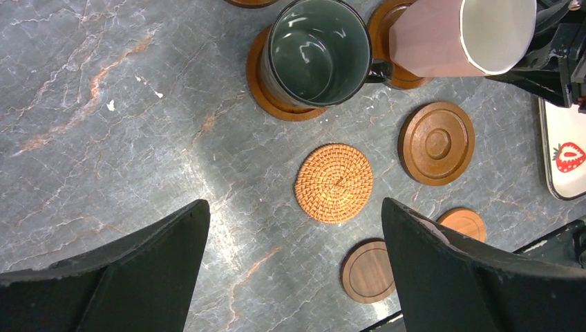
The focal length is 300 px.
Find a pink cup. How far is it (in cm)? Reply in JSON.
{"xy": [442, 37], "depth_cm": 24.8}
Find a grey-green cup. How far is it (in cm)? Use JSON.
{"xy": [318, 52], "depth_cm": 32.5}
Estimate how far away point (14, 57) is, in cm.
27.5
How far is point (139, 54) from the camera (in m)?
0.299
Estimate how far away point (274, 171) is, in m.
0.350
